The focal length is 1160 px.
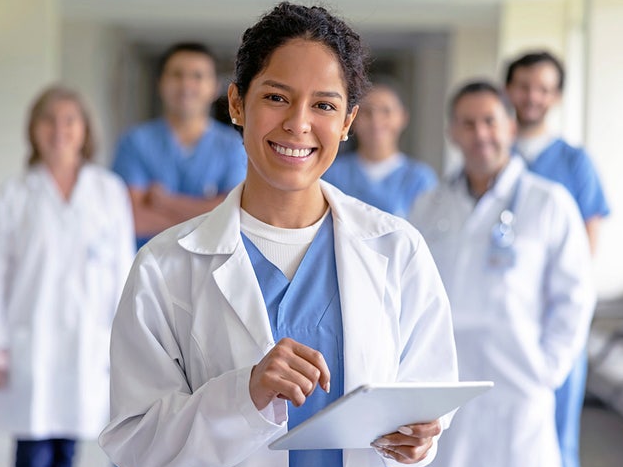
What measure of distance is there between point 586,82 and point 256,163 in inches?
222

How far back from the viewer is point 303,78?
5.13ft

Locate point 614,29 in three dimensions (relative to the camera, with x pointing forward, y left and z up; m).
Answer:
(6.83, -1.78, 1.20)

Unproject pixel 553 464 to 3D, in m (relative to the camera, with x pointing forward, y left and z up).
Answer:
(2.99, -0.62, -0.60)

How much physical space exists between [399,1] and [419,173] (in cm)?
434

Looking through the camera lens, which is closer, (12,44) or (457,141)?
(457,141)

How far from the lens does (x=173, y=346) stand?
5.19ft

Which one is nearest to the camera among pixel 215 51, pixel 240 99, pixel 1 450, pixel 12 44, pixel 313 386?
pixel 313 386

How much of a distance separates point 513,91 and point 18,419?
1.99m

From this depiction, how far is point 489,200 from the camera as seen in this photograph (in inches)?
122

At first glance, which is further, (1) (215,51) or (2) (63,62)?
(1) (215,51)

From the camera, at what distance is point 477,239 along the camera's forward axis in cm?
305

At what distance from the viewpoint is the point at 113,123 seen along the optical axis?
10.7 metres

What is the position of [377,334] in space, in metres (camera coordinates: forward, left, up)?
(1.59, -0.09, -0.14)

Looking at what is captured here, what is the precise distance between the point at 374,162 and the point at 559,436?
1.58m

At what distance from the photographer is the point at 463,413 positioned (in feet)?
9.87

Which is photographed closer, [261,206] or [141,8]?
[261,206]

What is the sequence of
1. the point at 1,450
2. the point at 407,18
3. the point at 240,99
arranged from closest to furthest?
the point at 240,99 < the point at 1,450 < the point at 407,18

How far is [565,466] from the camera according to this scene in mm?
3581

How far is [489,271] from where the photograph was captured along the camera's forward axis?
301cm

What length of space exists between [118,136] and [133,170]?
22.8 ft

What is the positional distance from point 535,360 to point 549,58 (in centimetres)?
135

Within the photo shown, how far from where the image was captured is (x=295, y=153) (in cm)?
158
